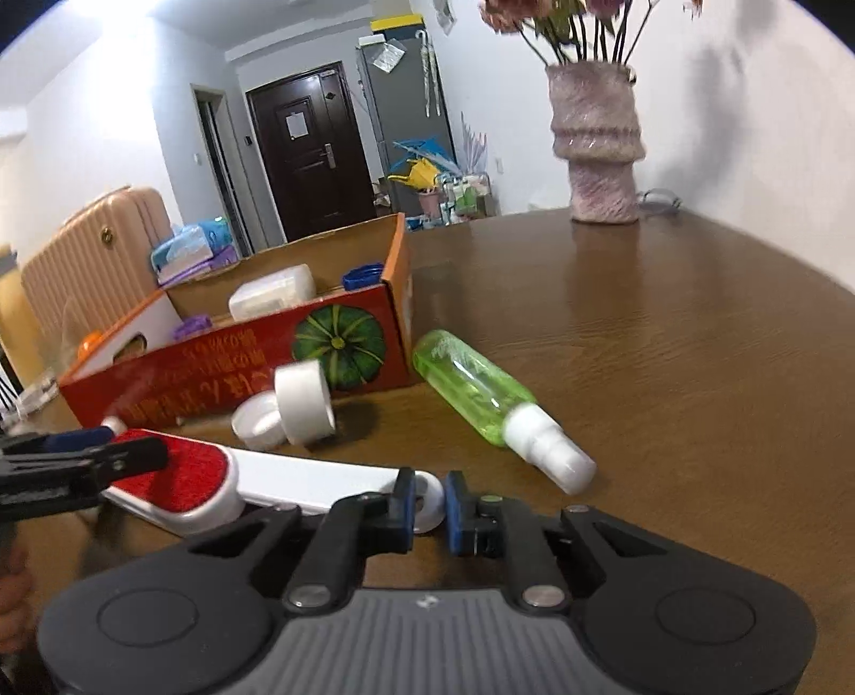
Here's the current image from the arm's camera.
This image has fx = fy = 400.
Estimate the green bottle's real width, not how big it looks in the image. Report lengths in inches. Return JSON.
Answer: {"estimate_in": 1.2}
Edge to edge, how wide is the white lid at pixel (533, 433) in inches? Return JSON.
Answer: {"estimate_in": 0.7}
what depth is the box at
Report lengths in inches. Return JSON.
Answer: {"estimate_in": 9.0}
